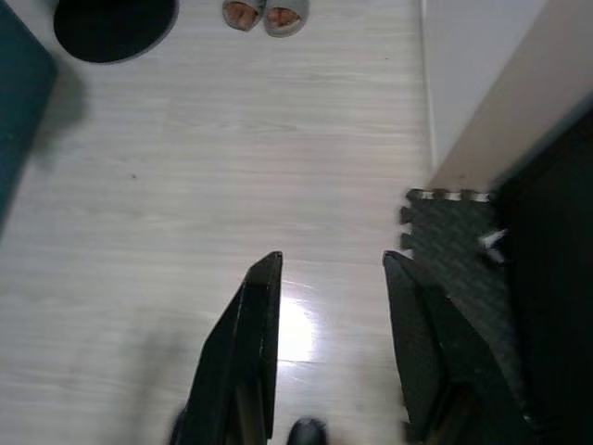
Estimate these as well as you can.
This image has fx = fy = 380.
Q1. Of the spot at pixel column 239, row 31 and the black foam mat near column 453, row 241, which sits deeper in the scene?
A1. the spot at pixel column 239, row 31

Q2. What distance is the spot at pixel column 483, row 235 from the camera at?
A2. about 727 mm

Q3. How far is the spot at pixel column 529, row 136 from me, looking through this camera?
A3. about 572 mm

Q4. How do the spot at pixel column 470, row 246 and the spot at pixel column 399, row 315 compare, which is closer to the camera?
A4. the spot at pixel column 399, row 315

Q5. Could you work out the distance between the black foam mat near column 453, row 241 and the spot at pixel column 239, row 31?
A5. about 770 mm

